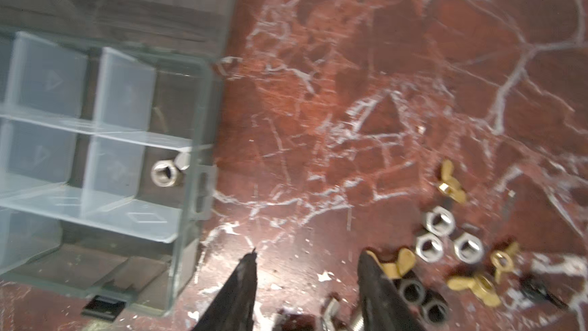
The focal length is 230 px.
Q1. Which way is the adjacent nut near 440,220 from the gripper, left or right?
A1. Pretty sure it's right.

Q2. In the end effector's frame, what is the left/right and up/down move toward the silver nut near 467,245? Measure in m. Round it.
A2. It's 0.16 m right and 0.10 m down.

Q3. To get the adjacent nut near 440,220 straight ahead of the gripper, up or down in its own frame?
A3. It's down.

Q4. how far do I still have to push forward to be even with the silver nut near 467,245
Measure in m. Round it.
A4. Roughly 0.08 m.

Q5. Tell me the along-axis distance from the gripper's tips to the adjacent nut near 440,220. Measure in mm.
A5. Roughly 98 mm ahead of the tips.

